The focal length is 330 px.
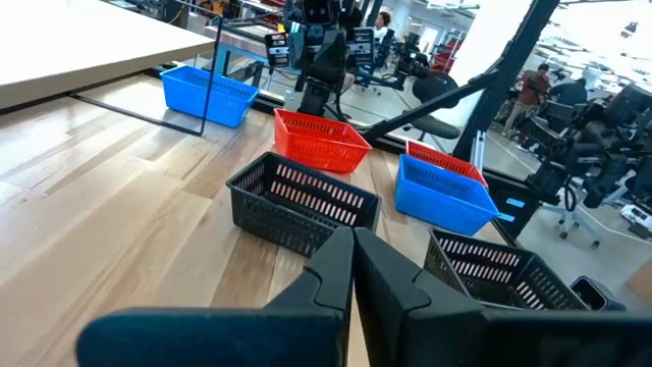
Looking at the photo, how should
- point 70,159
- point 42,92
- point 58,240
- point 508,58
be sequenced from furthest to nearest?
point 508,58
point 70,159
point 58,240
point 42,92

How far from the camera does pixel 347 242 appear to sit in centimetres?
9.1

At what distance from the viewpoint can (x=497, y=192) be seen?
2.631 feet

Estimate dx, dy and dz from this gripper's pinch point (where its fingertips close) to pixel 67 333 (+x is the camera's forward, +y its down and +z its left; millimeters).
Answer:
(104, 77, 180)

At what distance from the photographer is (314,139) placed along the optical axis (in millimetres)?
529

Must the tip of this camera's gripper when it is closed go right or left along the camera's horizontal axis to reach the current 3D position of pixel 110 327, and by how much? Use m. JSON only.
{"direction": "left", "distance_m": 0.032}

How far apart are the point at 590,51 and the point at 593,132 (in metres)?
2.996

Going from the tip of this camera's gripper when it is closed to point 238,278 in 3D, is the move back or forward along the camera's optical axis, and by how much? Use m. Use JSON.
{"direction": "forward", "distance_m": 0.190}

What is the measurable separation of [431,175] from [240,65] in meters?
1.976

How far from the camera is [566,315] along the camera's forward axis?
0.035 meters

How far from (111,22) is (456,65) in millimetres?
3602

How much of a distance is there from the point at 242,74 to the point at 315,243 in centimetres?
220.0

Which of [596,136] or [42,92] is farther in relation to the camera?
[596,136]

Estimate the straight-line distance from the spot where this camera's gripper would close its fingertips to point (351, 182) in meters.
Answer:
0.449

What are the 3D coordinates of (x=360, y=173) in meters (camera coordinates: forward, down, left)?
(0.599, -0.023, -0.057)

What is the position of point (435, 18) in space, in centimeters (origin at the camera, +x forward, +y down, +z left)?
(324.7, -166.2, -106.2)

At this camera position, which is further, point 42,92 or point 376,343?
point 42,92

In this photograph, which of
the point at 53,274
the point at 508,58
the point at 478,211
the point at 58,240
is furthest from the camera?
the point at 508,58

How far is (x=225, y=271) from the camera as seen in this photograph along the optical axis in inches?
11.87

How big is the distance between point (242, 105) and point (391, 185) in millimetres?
300

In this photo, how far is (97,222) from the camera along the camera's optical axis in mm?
301

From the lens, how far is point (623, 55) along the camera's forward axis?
2.709 m

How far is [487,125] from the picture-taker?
725mm

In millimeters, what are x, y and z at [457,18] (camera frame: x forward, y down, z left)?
(3225, -1652, -1276)

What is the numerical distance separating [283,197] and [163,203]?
0.469 feet

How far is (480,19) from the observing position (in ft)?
10.561

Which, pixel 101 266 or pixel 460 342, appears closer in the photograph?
pixel 460 342
